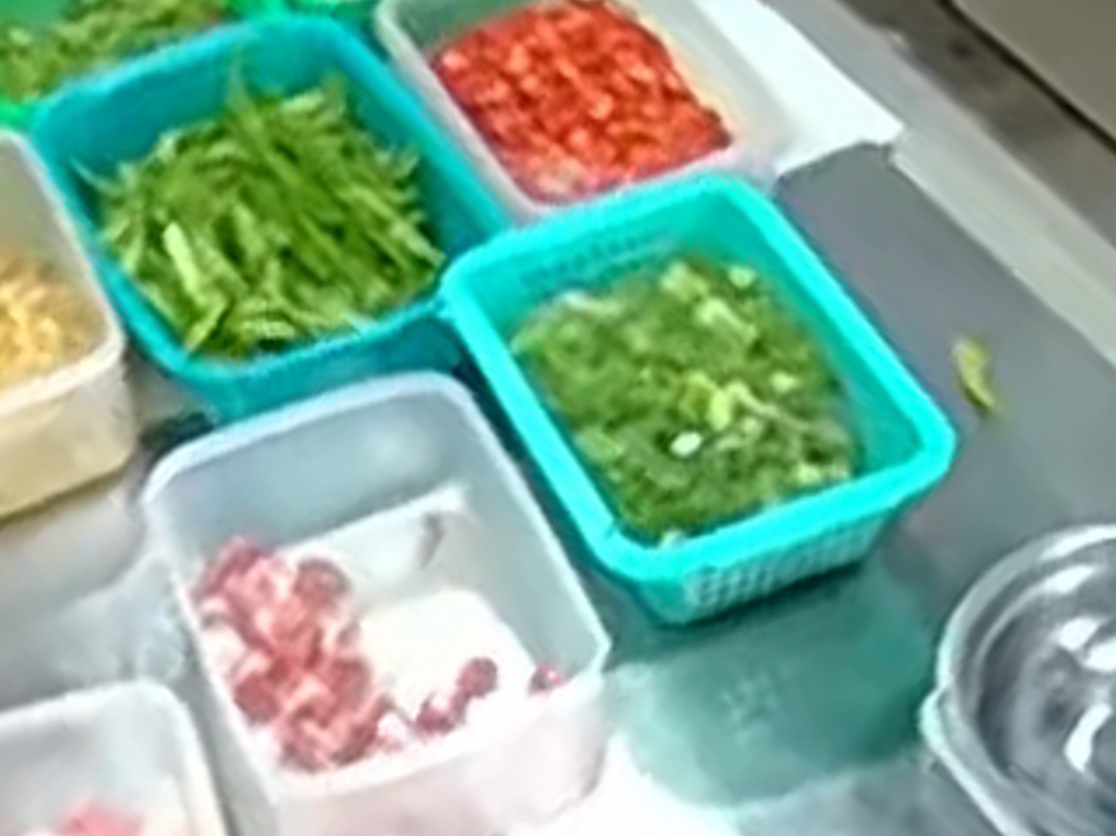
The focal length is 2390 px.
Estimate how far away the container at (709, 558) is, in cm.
105.0
